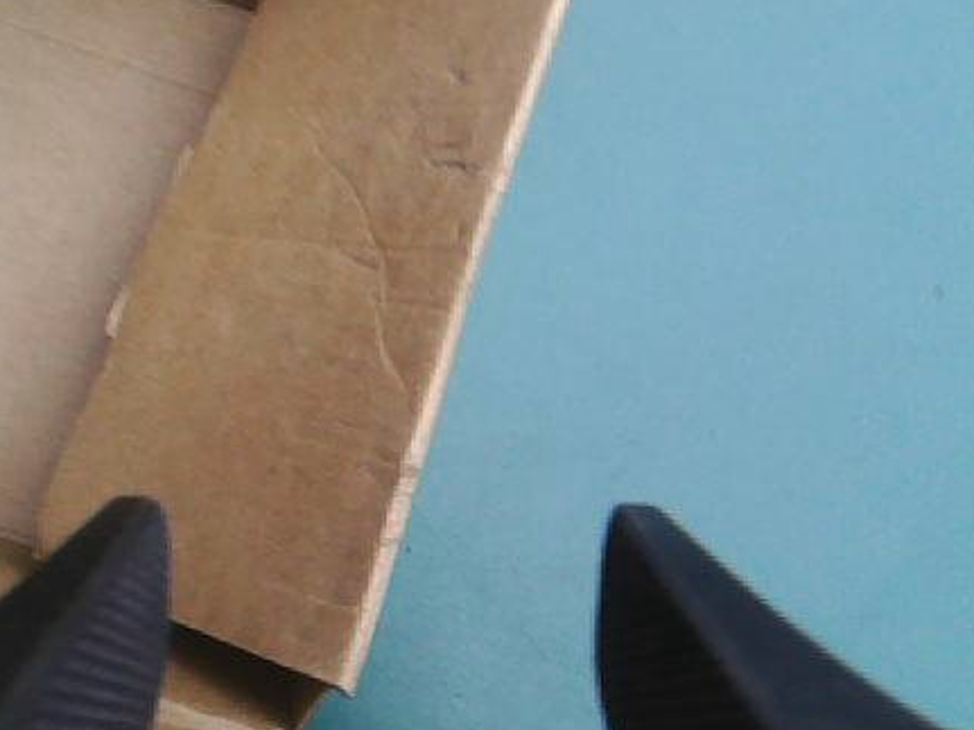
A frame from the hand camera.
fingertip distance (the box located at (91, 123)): 245 mm.
